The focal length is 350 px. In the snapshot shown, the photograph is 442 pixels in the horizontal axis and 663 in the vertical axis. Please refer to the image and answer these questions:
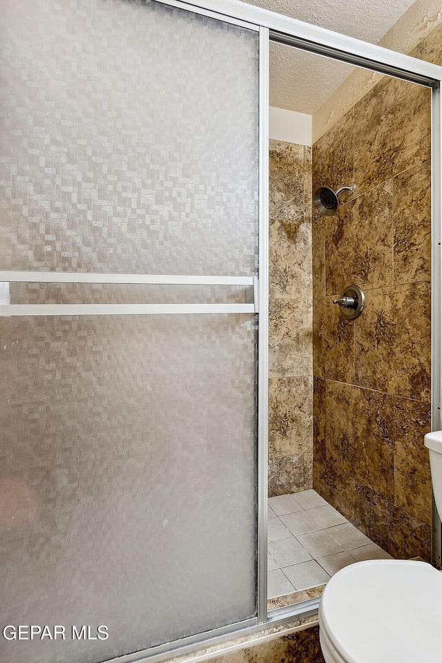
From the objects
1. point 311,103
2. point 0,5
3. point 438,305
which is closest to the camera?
point 0,5

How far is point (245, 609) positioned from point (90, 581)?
478 millimetres

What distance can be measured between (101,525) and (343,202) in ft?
6.00

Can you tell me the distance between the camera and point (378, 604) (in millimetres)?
886

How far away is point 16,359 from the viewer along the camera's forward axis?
864 millimetres

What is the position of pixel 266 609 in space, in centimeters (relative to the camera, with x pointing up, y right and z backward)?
(-85, 14, -108)

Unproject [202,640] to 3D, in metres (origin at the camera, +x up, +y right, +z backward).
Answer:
(-0.89, -0.05, -1.02)

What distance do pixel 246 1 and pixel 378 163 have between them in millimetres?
889

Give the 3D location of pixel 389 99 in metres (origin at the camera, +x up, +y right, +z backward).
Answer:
(1.03, 0.75, -1.58)

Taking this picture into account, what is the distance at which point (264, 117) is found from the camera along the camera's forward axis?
1.07 meters

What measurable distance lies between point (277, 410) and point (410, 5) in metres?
1.99

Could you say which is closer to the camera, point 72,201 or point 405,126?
point 72,201

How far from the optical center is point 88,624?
92 centimetres

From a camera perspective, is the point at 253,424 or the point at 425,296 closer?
the point at 253,424

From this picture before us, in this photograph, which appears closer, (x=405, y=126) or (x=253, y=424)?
(x=253, y=424)

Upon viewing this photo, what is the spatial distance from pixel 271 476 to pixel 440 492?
107cm

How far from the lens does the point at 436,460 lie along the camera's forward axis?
1.17 m

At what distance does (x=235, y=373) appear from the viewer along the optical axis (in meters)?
1.06

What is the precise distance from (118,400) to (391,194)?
1441 mm

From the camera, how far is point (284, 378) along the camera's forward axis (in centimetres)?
214

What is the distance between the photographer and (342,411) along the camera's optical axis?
1927 millimetres

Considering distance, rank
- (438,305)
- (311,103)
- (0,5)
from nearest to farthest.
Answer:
(0,5) → (438,305) → (311,103)

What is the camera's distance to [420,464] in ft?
4.72
